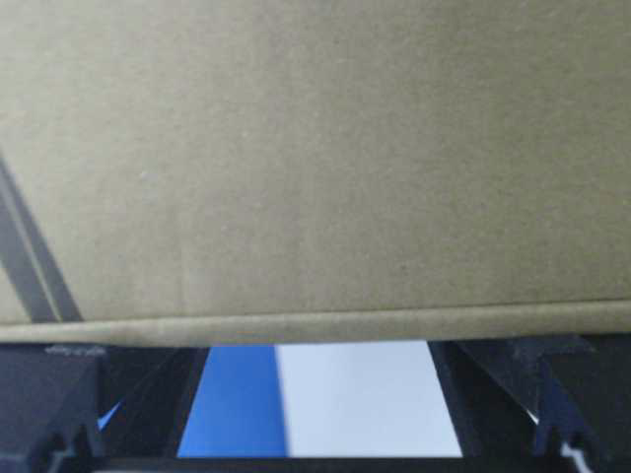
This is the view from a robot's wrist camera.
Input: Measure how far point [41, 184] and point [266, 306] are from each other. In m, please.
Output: 0.036 m
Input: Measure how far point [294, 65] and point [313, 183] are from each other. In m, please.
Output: 0.016 m
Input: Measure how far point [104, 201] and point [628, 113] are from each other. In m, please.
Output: 0.072 m
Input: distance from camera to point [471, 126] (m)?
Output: 0.085 m
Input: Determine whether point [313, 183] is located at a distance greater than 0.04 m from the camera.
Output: yes
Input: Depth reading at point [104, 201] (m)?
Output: 0.090 m
